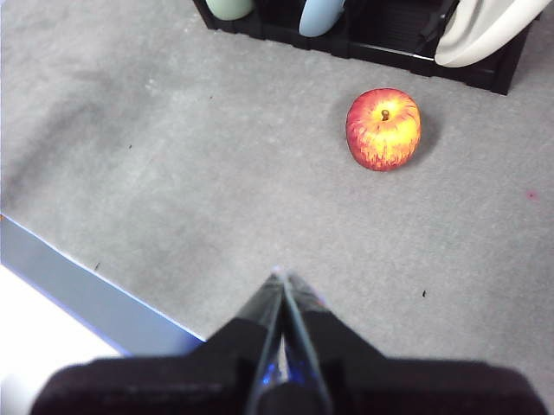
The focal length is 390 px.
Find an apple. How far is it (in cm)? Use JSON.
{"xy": [383, 121], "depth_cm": 35.4}
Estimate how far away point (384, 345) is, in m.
0.337
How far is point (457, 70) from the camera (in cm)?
40.9
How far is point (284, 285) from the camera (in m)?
0.118
